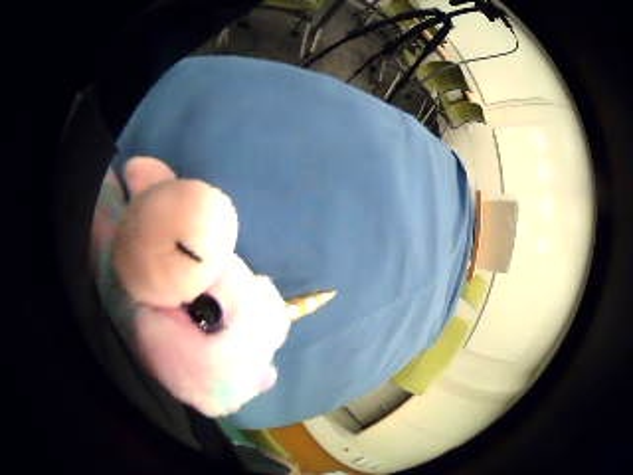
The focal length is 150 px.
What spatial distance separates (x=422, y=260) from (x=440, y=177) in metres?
0.125

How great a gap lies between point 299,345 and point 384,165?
165 millimetres

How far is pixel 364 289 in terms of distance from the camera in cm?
12.0

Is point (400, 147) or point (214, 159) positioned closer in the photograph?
point (214, 159)

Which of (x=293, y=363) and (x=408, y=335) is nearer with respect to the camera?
(x=293, y=363)

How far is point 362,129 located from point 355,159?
0.102ft

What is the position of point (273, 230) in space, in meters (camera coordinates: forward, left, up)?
(0.083, 0.027, -0.001)

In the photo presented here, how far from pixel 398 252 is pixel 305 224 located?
9.9cm

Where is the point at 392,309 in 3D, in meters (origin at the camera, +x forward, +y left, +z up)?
(0.144, -0.080, -0.091)

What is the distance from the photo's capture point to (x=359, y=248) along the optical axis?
11.1cm

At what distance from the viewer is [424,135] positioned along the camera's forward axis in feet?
0.499

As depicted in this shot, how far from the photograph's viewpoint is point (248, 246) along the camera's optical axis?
7.7cm

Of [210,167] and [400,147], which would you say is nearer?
[210,167]

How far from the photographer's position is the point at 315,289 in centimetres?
9.7

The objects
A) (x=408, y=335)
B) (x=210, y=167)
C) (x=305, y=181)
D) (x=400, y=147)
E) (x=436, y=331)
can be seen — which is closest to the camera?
(x=210, y=167)

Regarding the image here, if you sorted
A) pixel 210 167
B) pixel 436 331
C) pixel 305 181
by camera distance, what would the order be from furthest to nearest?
pixel 436 331, pixel 305 181, pixel 210 167

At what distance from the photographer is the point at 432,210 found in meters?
0.163

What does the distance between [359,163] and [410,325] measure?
0.751ft

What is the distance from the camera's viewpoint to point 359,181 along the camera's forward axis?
106 mm

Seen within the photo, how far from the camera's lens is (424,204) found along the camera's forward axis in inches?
5.97

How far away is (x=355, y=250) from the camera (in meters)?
0.109

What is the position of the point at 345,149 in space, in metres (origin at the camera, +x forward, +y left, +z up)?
(0.100, -0.017, 0.057)

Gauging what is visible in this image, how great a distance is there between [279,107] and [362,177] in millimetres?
77
